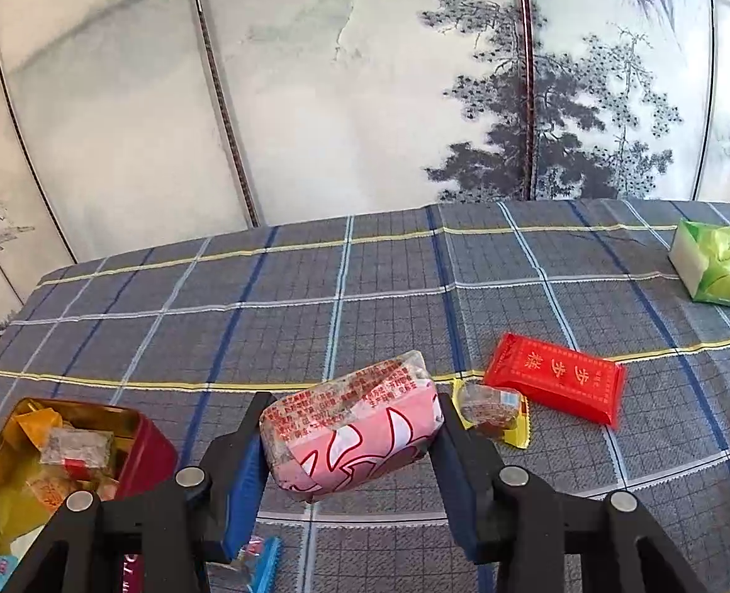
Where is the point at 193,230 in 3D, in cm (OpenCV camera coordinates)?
(-33.6, -13.1, 70.3)

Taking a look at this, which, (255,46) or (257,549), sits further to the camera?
(255,46)

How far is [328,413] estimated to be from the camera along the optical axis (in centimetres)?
9.0

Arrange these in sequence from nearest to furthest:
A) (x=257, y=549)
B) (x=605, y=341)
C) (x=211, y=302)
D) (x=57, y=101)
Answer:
(x=257, y=549) → (x=605, y=341) → (x=211, y=302) → (x=57, y=101)

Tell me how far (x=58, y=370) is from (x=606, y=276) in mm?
626

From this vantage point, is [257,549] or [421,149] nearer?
[257,549]

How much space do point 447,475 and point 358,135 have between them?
589mm

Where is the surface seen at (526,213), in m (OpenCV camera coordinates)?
(0.213, -0.109, 0.472)

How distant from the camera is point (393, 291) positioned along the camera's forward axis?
38.1cm

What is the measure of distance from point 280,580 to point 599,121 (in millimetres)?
764

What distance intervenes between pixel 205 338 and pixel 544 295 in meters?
0.335

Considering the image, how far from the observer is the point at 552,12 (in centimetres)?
43.0

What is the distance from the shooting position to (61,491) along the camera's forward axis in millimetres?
203

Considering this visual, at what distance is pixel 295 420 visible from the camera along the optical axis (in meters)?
0.089

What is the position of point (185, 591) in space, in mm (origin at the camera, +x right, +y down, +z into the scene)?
(-27, 45, 41)

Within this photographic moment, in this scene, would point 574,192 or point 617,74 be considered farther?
point 574,192

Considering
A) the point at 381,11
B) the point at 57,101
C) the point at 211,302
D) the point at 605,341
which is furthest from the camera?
the point at 57,101

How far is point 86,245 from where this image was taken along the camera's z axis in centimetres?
71.5

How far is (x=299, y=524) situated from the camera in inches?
8.27

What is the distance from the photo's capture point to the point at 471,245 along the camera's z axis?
428 mm

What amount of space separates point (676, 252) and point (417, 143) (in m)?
0.423

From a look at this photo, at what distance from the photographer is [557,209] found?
474mm

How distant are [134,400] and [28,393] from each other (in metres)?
0.187
